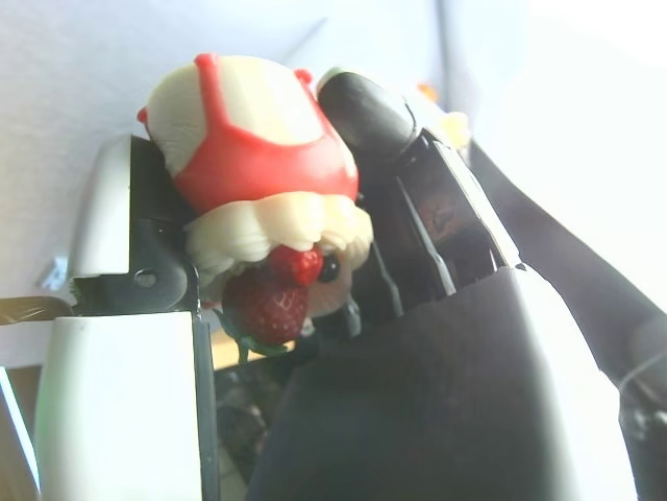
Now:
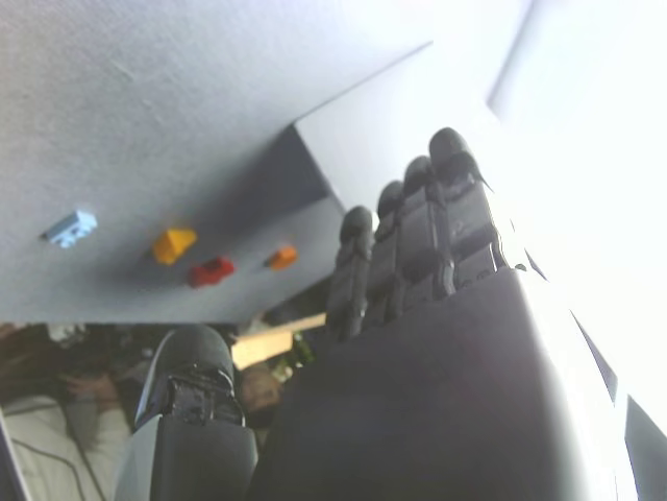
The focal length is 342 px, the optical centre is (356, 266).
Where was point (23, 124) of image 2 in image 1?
out of view
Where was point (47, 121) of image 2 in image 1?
out of view
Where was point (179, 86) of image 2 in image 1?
[81, 131]
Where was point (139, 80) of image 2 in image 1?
[42, 137]
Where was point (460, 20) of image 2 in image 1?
out of view
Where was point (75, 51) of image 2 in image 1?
out of view
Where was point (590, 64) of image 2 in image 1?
out of view
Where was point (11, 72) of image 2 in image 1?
out of view
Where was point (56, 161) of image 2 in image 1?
[12, 219]
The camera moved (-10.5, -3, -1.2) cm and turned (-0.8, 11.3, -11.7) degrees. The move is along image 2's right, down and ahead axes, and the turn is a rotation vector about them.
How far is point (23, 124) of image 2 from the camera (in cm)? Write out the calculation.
In image 1: out of view, so can't triangulate
Depth ≈ 17.9 cm
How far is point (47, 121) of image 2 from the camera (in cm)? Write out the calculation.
In image 1: out of view, so can't triangulate
Depth ≈ 18.4 cm
